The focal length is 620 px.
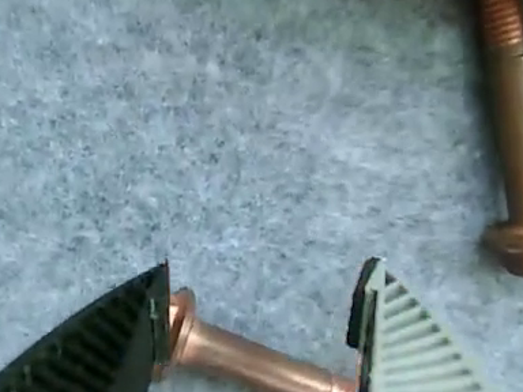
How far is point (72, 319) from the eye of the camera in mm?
104

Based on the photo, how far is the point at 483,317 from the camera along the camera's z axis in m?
0.144

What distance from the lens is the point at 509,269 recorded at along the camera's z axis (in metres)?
0.133

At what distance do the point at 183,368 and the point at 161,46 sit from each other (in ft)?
0.223

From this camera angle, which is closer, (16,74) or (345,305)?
(16,74)

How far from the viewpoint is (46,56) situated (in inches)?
4.52

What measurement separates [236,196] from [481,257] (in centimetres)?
5.5

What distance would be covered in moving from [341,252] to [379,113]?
30 millimetres

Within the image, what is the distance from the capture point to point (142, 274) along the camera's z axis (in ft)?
0.396

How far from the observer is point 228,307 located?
132mm

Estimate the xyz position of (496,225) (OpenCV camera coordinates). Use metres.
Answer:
(0.049, 0.006, 0.137)

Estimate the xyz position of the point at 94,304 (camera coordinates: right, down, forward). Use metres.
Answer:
(-0.030, 0.020, 0.109)

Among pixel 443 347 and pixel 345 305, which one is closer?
pixel 443 347

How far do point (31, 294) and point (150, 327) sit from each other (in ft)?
0.095

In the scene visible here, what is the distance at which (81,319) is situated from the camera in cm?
10.4

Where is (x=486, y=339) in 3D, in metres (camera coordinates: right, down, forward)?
(0.050, 0.032, 0.145)

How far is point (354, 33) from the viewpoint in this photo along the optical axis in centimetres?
12.5

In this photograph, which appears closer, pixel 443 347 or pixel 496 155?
pixel 443 347

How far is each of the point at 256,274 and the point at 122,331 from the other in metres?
0.036

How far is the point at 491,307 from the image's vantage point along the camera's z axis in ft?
0.471
